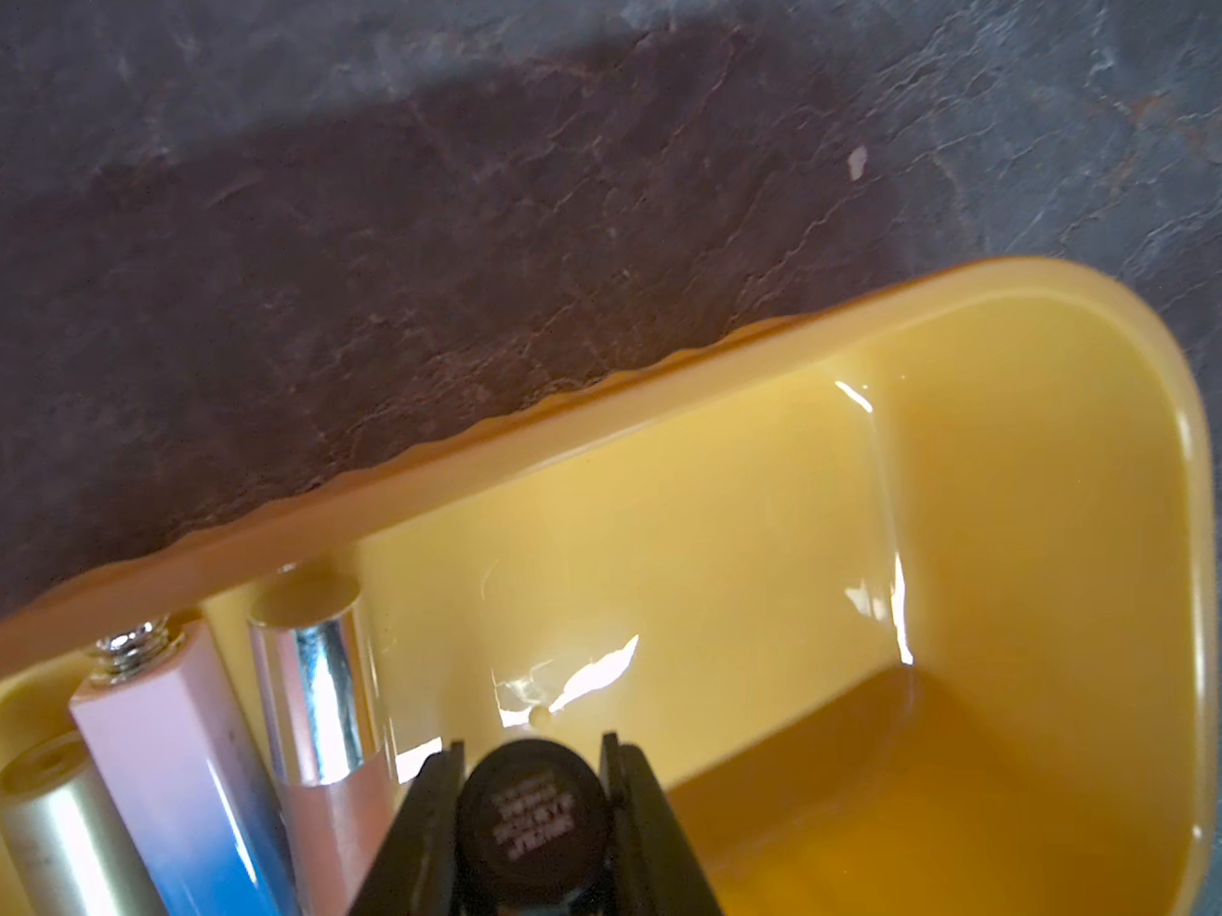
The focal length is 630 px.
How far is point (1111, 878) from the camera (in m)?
0.141
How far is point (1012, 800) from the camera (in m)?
0.161
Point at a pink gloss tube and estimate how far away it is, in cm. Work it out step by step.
Position in the image: (308, 628)
Edges: (273, 769), (385, 750)
Span in the image = √((385 - 273)² + (769 - 750)²) = 114 px
Actual span ≈ 2.2 cm
Distance from the camera = focal length × actual span / span in the image = 630 × 2.2 / 114 = 12.2 cm
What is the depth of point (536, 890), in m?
0.072
